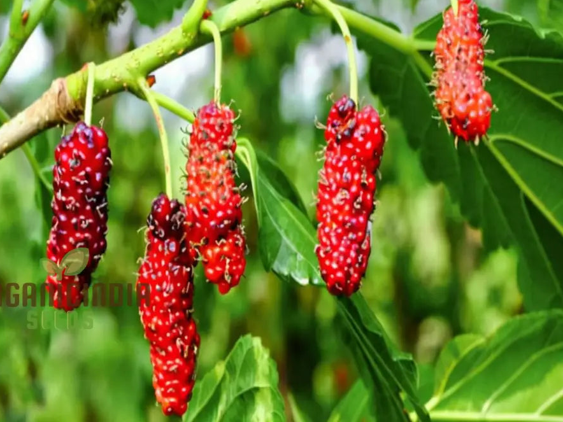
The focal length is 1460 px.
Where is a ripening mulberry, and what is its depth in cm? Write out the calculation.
Position in the image: (169, 306)
Opposite edges: (162, 193), (175, 413)
Span in pixels = sqrt((175 - 162)**2 + (413 - 193)**2) = 220 px
Physical span ~ 3.6 cm
Depth = focal length * physical span / span in pixels = 1460 * 3.6 / 220 = 23.9 cm
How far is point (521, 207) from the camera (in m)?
0.336
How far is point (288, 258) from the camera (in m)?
0.269
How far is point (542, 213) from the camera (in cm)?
33.3
